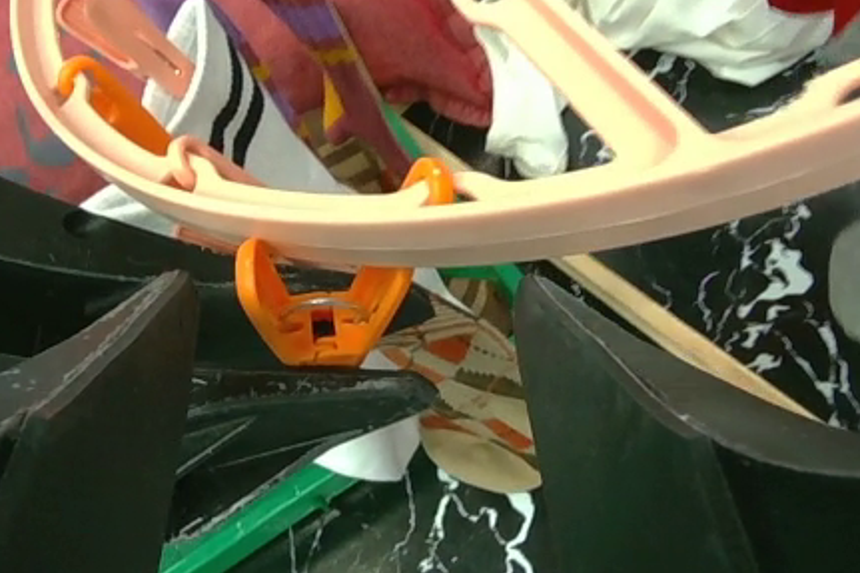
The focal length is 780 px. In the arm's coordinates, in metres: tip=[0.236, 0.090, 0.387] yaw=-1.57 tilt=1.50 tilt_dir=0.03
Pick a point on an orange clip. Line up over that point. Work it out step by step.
Orange clip: at (316, 326)
Where the gripper would land: (385, 336)
Offset right in the image ≈ -0.016 m
Offset up in the image ≈ 0.004 m
Image right, in the arm's axes = (cos(yaw), sin(yaw)) = (cos(-1.57), sin(-1.57)) = (0.001, -1.000)
Image up, in the arm's axes = (-sin(yaw), cos(yaw)) = (1.000, 0.001)
Move = offset right × image right + offset up × image up = -0.016 × (0.001, -1.000) + 0.004 × (1.000, 0.001) = (0.004, 0.016) m
New position = tip + move = (0.236, 0.090) + (0.004, 0.016) = (0.240, 0.106) m
Length of the move = √(0.004² + 0.016²) = 0.016 m
Lined up before the move (within 0.02 m)? 0.016 < 0.02, so yes
